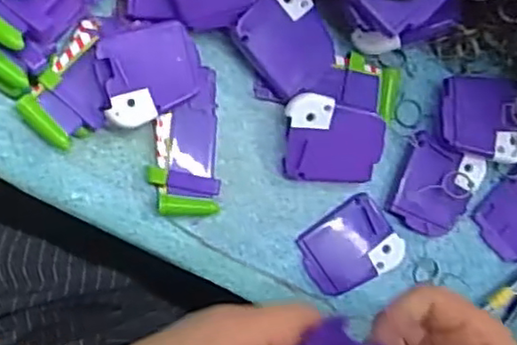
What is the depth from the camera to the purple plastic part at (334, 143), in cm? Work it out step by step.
Opposite edges: (285, 135), (385, 135)
True span across the line of sight ≈ 6.3 cm
Span in the image = 385 - 285 = 100 px
Focal length ≈ 660 px
Depth = focal length * true span / span in the image = 660 * 6.3 / 100 = 41.6 cm
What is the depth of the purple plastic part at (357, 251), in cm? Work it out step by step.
Opposite edges: (310, 279), (387, 220)
True span across the line of sight ≈ 6.3 cm
Span in the image = sqrt((387 - 310)^2 + (279 - 220)^2) = 97 px
Depth = focal length * true span / span in the image = 660 * 6.3 / 97 = 42.9 cm
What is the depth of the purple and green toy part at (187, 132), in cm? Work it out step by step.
Opposite edges: (202, 66), (208, 216)
True span across the line of sight ≈ 9.3 cm
Span in the image = sqrt((208 - 202)^2 + (216 - 66)^2) = 150 px
Depth = focal length * true span / span in the image = 660 * 9.3 / 150 = 40.9 cm
